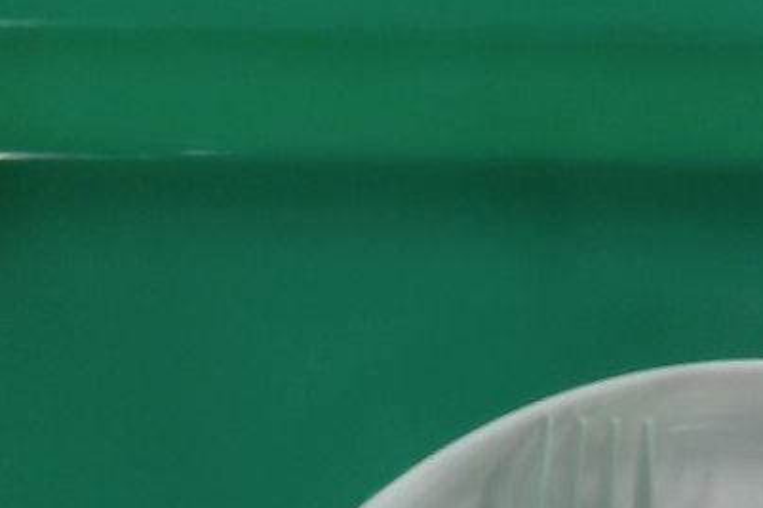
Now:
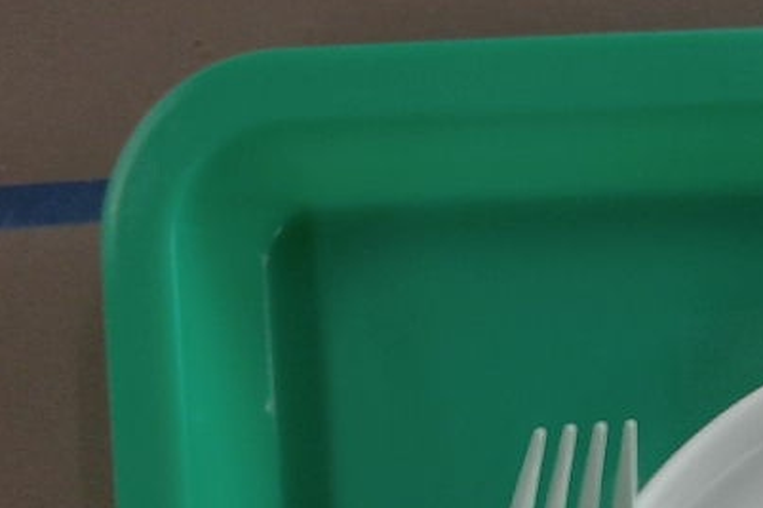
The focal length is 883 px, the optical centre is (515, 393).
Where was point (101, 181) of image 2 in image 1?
out of view
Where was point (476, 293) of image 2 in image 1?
[160, 279]
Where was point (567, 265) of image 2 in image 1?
[283, 248]
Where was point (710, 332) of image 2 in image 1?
[467, 346]
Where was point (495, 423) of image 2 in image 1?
[177, 450]
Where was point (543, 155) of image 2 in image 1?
[220, 96]
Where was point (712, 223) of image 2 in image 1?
[478, 203]
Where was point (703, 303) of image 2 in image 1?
[459, 308]
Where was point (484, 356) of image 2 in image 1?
[166, 362]
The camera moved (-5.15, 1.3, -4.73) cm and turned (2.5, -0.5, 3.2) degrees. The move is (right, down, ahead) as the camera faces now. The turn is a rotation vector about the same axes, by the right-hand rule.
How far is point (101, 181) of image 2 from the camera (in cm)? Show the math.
Same point in image 1: out of view, so can't triangulate
Estimated depth ≈ 20.1 cm
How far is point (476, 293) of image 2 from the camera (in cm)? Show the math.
Same point in image 1: (160, 279)
Lens distortion: small
With the camera's turn undone = (160, 279) rotated by (-2.5, 0.5, -3.2) degrees = (166, 338)
Disparity in x = 166 - 476 = -310 px
Pixels from centre = 166 - 515 = -349 px
Depth = (focal length · move right - pixels from centre · move ahead) / disparity = (883 · (-5.15) - (-349) · (-4.73)) / (-310) = (-4547.45 - 1650.77) / (-310) = -6198.22 / (-310) = 20.0 cm
